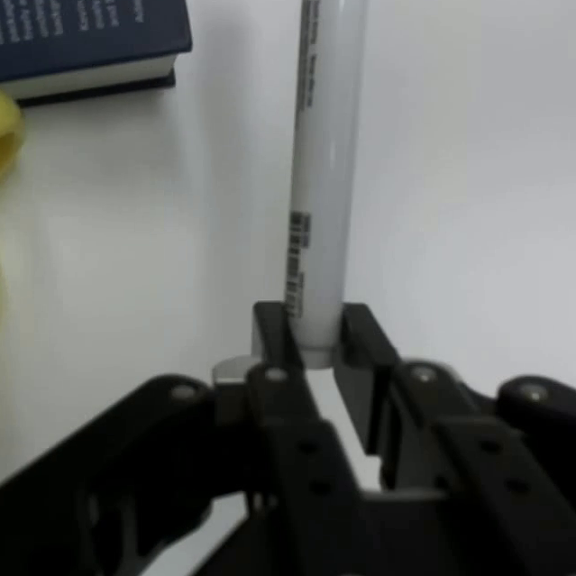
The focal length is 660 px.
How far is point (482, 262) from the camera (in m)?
0.249
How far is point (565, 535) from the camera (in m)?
0.078
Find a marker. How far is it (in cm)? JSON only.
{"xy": [334, 0], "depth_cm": 14.6}
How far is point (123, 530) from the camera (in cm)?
10.2
